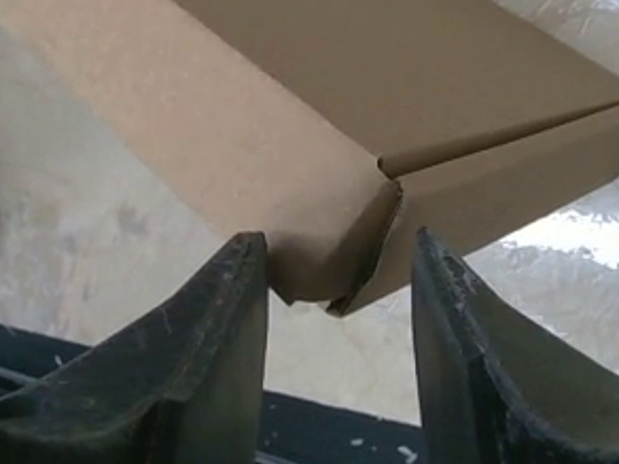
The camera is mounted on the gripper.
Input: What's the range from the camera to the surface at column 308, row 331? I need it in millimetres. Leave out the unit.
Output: 350
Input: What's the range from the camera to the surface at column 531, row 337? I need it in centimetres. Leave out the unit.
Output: 9.6
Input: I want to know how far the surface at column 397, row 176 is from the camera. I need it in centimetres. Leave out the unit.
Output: 14.3
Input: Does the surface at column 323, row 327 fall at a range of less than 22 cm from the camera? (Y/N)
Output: N
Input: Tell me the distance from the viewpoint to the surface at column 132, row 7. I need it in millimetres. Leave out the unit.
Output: 173
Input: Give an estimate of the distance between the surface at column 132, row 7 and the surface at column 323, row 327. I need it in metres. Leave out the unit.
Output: 0.195
